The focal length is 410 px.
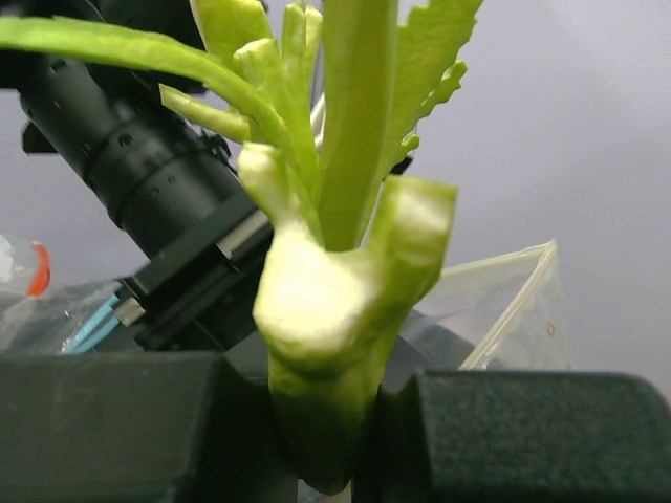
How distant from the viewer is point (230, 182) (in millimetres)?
188

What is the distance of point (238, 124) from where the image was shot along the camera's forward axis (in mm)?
85

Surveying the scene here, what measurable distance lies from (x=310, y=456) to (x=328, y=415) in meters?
0.015

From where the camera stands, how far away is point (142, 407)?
0.032 metres

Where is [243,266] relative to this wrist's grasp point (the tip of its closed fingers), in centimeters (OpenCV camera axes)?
(-3.5, -1.2, 1.9)

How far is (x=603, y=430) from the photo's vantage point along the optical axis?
0.101ft

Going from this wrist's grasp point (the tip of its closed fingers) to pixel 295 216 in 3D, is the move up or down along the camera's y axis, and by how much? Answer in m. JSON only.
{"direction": "up", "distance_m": 0.024}

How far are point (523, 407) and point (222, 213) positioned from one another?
148 millimetres

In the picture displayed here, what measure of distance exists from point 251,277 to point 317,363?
123 mm

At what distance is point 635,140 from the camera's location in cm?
51.7

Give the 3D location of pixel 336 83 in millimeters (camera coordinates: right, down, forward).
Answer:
(0, -25, 60)

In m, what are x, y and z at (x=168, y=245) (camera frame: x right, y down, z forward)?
(-0.071, -0.002, 0.173)

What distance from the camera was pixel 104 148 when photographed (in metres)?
0.175

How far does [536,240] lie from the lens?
624 mm

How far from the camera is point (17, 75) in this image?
0.589ft

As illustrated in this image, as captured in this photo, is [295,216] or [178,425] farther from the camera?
[295,216]

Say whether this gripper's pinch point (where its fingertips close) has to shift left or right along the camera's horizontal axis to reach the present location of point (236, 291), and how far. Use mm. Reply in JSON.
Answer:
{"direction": "left", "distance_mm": 40}

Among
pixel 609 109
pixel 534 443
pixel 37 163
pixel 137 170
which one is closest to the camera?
pixel 534 443

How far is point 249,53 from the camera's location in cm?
8.1

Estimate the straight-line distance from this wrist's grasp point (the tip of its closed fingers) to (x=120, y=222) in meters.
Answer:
0.106

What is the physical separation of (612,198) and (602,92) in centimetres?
14.1

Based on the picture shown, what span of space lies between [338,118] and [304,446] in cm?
5.5

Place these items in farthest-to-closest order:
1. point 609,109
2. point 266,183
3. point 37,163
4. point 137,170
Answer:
point 37,163 > point 609,109 > point 137,170 > point 266,183

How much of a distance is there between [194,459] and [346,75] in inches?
2.01

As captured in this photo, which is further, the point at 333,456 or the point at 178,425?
the point at 333,456

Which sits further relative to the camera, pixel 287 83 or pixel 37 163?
pixel 37 163

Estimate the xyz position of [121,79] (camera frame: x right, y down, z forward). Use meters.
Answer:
(-0.095, -0.076, 0.179)
